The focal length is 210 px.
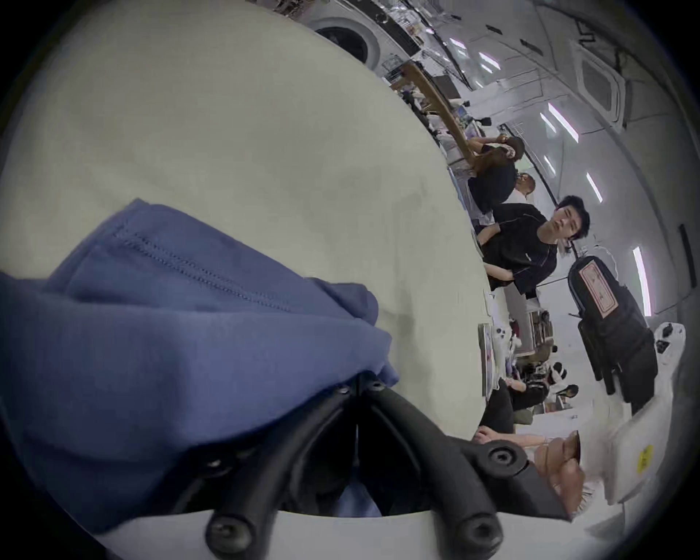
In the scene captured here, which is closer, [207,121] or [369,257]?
[207,121]

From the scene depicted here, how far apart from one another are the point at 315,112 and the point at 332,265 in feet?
0.477

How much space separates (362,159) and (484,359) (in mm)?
430

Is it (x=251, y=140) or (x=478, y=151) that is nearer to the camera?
(x=251, y=140)

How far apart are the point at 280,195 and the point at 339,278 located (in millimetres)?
56

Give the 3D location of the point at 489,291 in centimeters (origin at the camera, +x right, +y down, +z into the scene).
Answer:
(46.9, 3.7, 59.9)

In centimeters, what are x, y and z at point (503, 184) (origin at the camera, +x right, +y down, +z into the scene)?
(99.8, -63.0, 101.8)

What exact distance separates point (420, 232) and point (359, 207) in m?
0.113

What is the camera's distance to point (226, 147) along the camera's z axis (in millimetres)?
82

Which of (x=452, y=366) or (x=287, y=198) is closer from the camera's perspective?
(x=287, y=198)

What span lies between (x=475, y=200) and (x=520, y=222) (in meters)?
0.426

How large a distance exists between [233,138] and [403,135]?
14.32 inches

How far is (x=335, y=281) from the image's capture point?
115 mm

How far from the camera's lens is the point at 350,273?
0.126 m

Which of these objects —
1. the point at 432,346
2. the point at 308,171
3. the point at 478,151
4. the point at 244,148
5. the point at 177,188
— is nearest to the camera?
the point at 177,188

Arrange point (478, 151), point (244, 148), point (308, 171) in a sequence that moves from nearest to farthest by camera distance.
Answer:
point (244, 148)
point (308, 171)
point (478, 151)

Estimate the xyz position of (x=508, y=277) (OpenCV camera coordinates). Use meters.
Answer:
(0.824, -0.019, 0.880)

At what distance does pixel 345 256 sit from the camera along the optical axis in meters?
0.127

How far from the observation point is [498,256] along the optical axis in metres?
0.917

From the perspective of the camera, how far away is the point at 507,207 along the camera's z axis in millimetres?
910

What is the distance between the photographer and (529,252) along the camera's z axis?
2.647ft

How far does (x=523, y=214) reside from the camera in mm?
825

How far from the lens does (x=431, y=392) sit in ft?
0.588
